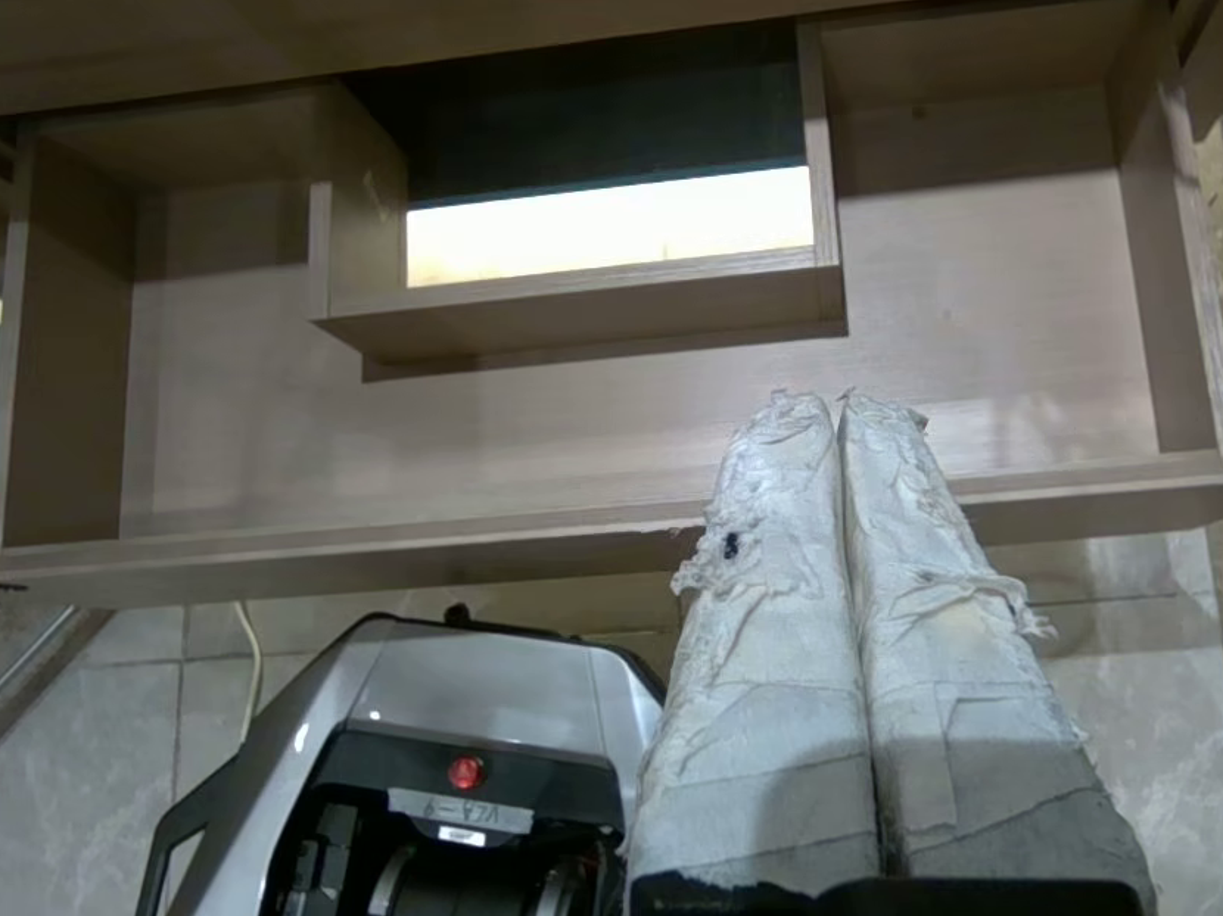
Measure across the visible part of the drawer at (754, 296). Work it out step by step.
Physical size ≈ 93.5 cm
Edge pixels: (0, 374), (1205, 250)
Size in the image = √((1205 - 0)² + (374 - 250)²) = 1211 px
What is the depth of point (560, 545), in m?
0.653
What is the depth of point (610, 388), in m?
0.840
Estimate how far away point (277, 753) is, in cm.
81.6
